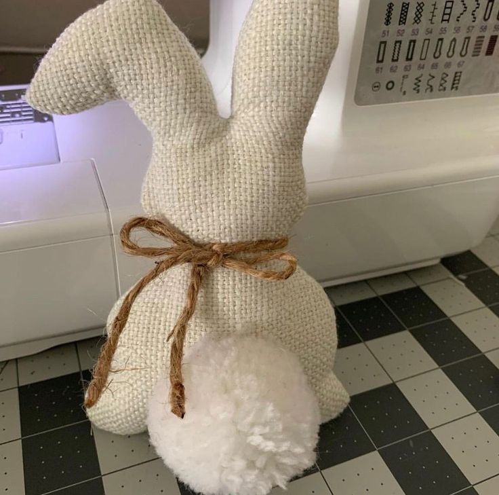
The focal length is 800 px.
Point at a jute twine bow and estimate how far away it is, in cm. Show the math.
Position in the image: (198, 273)
Opposite edges: (84, 404), (285, 239)
Apparent size = √((285 - 84)² + (404 - 239)²) = 260 px
Actual size ≈ 9.0 cm
Distance = focal length · actual size / apparent size = 800 · 9.0 / 260 = 27.7 cm
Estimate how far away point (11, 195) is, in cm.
31.1
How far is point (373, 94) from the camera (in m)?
0.349
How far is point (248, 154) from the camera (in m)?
0.268
